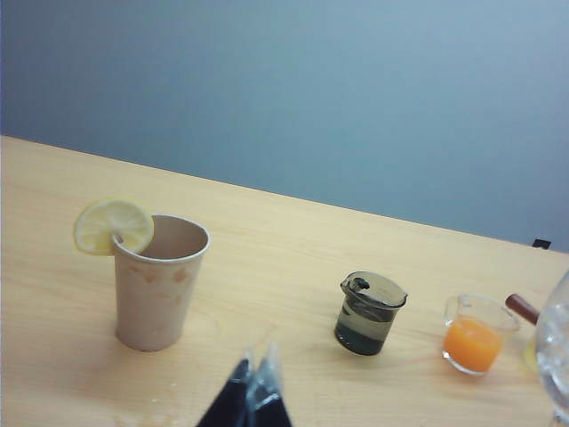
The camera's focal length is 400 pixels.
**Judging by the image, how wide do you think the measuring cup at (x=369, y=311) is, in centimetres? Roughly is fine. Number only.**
5

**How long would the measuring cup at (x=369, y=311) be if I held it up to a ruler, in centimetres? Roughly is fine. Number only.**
8

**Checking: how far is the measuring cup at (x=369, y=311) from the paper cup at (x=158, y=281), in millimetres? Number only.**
188

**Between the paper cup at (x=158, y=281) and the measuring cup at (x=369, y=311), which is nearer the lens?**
paper cup

